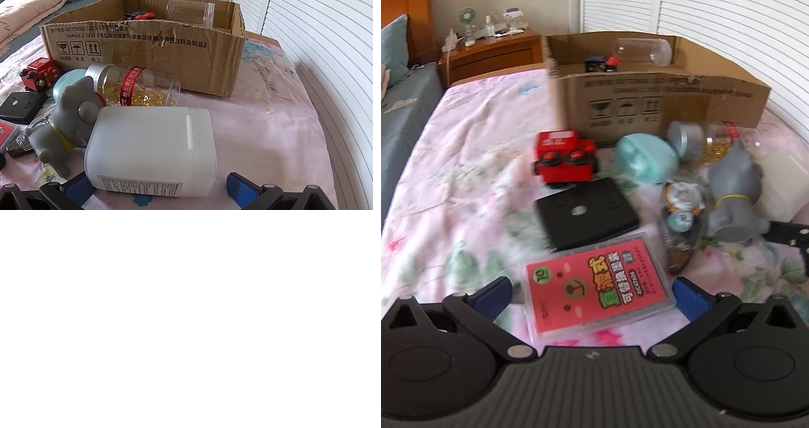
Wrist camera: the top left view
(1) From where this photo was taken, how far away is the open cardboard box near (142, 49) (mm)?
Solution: Roughly 197 millimetres from the viewpoint.
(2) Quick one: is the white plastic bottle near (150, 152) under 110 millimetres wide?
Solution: yes
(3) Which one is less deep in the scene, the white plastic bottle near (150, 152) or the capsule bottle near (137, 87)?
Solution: Closer: the white plastic bottle
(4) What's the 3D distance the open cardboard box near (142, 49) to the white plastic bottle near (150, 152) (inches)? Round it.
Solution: Best guess: 5 inches.
